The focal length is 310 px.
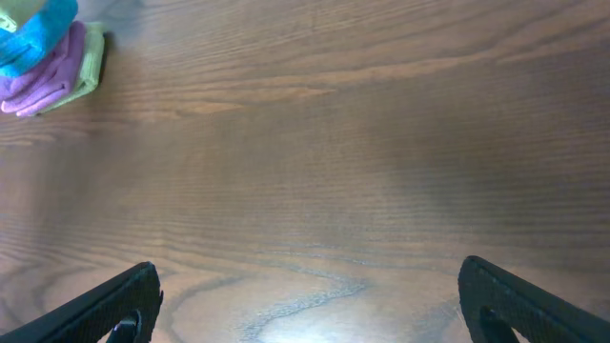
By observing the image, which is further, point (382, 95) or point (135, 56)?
point (135, 56)

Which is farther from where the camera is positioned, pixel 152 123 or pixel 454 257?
pixel 152 123

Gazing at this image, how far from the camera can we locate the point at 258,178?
30.6 centimetres

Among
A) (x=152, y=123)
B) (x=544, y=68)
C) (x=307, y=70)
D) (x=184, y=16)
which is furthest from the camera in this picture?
(x=184, y=16)

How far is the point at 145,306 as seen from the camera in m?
0.090

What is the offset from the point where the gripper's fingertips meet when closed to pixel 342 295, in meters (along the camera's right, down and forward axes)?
(0.032, 0.063, 0.146)

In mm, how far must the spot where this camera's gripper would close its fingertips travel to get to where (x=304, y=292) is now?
171

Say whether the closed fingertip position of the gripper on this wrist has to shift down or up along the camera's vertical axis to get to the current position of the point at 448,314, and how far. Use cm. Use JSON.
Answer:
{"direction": "down", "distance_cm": 6.4}

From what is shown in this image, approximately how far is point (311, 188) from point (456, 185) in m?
0.119

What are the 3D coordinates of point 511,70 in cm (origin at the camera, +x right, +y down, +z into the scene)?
(16.9, -8.1, 24.7)

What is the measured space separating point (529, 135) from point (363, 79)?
0.144 meters

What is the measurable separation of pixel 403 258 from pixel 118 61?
0.496m

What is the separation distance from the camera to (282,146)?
0.308 m

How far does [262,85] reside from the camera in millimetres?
344

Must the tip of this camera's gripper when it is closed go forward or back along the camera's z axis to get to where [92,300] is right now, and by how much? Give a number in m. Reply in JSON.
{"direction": "back", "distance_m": 0.023}

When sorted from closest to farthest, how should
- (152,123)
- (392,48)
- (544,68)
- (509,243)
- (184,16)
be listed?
(509,243)
(544,68)
(392,48)
(152,123)
(184,16)

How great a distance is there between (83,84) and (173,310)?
1.278 ft

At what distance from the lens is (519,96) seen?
23.8 cm

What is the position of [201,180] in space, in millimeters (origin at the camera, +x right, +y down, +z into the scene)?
(-108, 11, 333)

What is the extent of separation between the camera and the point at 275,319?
0.834ft

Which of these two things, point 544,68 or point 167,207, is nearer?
point 544,68

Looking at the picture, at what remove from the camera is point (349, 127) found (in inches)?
11.28

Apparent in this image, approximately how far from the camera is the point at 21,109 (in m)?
0.486

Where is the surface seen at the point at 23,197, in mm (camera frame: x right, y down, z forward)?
(-411, 40, 452)

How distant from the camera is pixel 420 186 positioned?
24.5cm

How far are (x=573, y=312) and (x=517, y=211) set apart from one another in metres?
0.181

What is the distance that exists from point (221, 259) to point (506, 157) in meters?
0.255
